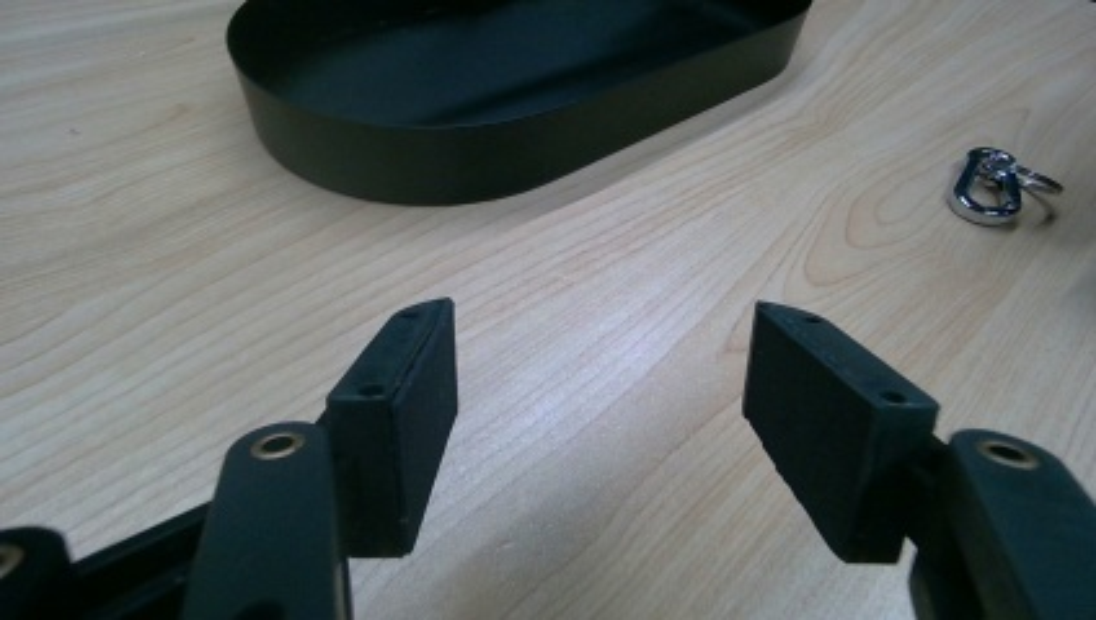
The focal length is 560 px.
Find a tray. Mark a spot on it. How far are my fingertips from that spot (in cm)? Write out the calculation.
Where the fingertips would meet: at (596, 347), depth: about 11.4 cm
Tray: at (427, 156), depth: about 18.2 cm
Forward = object depth - fingertip depth = 18.2 - 11.4 = 6.8 cm
Right of the fingertips: about -4.9 cm
Down from the fingertips: about -5.7 cm
Straight-line distance = sqrt(forward^2 + right^2 + down^2) = sqrt(6.8^2 + (-4.9)^2 + (-5.7)^2) = 10.1 cm
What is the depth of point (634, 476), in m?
0.136
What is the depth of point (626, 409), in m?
0.148
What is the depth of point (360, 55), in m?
0.261
